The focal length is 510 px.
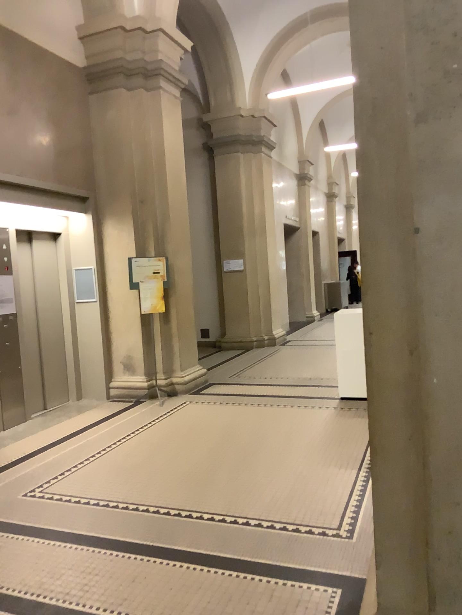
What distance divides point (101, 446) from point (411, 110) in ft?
13.2

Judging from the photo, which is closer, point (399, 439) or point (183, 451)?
point (399, 439)

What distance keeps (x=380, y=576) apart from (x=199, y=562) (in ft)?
3.85

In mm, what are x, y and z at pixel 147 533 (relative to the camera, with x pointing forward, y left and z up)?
(3061, 499, -1398)

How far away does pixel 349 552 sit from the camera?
2.73 meters

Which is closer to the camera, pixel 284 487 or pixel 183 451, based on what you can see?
pixel 284 487

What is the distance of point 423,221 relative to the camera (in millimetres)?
1499

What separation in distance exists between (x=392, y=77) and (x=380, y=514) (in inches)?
59.4

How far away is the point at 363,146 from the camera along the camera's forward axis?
1746 mm

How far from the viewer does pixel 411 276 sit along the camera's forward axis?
1.55 meters

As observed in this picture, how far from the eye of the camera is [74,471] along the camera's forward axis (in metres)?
4.11

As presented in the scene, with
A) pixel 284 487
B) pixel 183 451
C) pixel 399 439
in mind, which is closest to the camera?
pixel 399 439

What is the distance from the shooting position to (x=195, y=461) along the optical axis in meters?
4.18

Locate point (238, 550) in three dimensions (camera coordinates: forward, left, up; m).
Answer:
(2.81, -0.05, -1.38)

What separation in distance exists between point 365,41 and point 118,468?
3.55m

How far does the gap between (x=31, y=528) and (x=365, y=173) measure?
293cm

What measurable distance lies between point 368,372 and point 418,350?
355 millimetres

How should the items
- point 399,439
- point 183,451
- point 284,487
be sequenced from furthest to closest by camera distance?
point 183,451 > point 284,487 > point 399,439

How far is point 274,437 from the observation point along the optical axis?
4.64 metres

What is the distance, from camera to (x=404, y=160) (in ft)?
5.31

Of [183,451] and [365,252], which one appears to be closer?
[365,252]

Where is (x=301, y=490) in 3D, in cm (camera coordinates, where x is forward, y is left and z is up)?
(351, -49, -130)

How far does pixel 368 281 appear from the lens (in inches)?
71.4
